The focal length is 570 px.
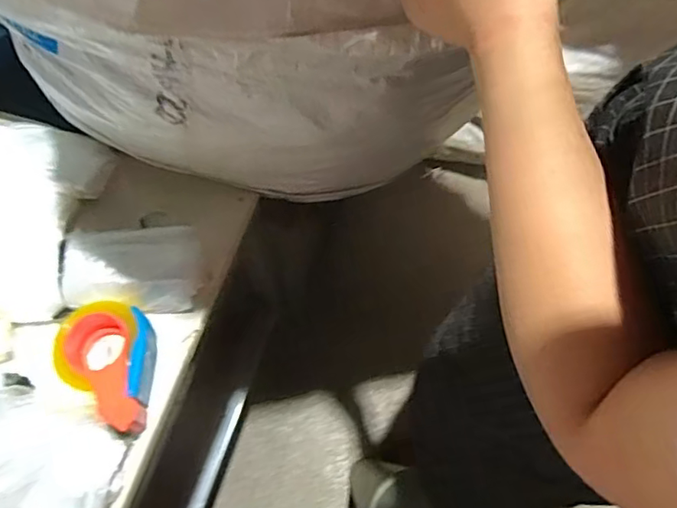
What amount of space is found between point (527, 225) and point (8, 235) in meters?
0.75

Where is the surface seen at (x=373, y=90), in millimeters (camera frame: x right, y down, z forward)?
(31, -145, 510)

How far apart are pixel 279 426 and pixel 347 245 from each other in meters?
0.50

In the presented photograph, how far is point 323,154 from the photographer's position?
0.65 meters

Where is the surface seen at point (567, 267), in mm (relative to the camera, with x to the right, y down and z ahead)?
(115, 7, 296)

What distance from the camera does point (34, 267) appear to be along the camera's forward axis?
30.43 inches

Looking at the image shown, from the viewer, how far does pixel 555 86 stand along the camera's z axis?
300mm

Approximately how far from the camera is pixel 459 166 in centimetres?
160.0

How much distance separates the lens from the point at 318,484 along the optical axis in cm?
127.1

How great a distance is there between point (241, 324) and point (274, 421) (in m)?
0.24

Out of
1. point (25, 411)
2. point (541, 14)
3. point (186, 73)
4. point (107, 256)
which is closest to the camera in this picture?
point (541, 14)

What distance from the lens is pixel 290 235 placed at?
1.48 m

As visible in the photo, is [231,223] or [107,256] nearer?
[107,256]

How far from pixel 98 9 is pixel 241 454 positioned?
108.9cm

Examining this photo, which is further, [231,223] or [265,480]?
[265,480]

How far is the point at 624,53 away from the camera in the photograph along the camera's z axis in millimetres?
1174

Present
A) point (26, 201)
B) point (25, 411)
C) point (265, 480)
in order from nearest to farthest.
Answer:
point (25, 411) < point (26, 201) < point (265, 480)

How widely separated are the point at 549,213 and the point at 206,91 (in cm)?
33.9

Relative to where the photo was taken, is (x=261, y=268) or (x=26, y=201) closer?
(x=26, y=201)

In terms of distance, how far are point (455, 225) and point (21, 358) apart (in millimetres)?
1149

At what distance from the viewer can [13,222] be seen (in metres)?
0.80

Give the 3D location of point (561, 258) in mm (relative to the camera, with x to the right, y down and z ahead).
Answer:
(113, 3, 297)

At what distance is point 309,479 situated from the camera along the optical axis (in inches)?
50.16
